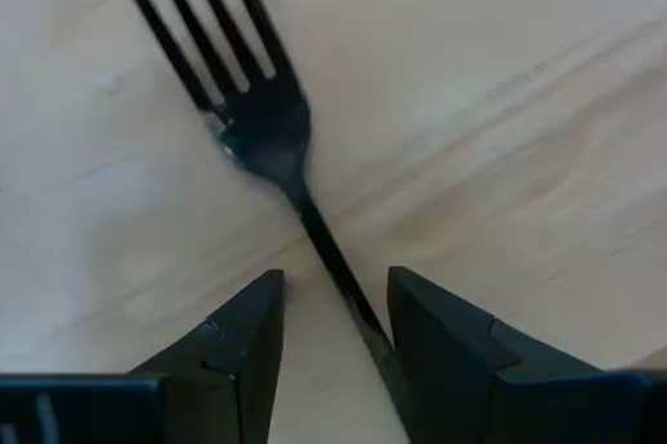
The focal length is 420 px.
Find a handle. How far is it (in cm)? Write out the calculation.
Pixel: (374, 339)
Edge pixels: (293, 180), (412, 416)
Span in the image = √((412 - 293)² + (416 - 180)²) = 264 px
True span ≈ 7.2 cm
Distance from the camera = focal length · true span / span in the image = 420 · 7.2 / 264 = 11.5 cm
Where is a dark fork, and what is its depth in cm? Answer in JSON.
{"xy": [260, 119], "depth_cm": 10.2}
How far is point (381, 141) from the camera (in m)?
0.104
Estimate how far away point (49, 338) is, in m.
0.108
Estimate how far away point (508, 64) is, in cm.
10.3
